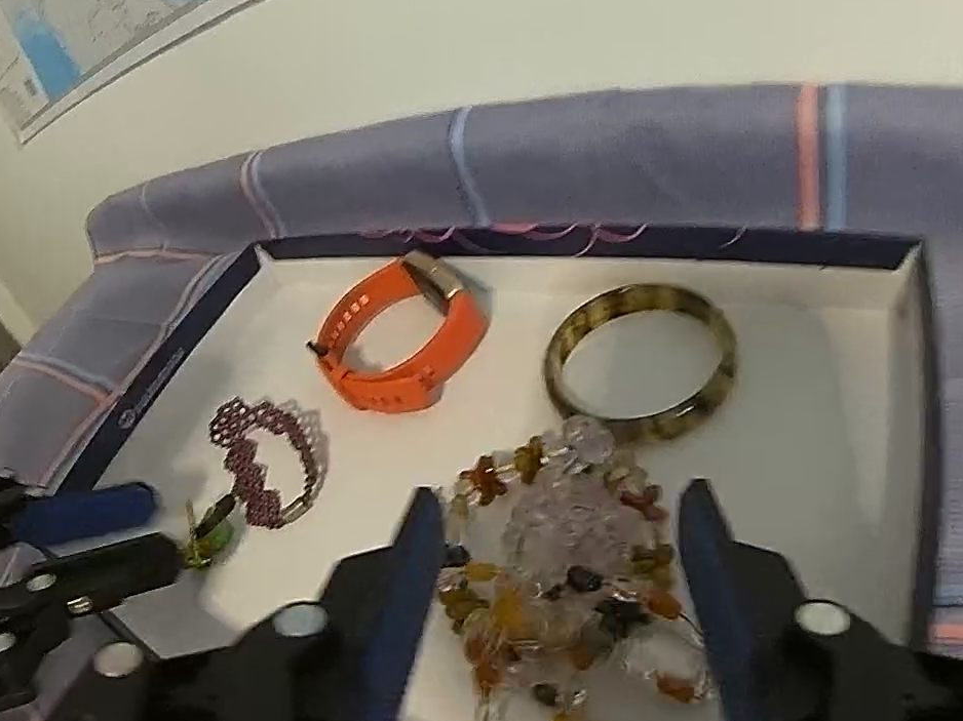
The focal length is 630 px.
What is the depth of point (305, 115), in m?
0.345
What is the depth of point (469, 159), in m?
0.294
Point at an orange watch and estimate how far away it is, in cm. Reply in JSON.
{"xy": [402, 389], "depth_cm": 20.6}
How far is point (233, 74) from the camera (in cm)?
34.0
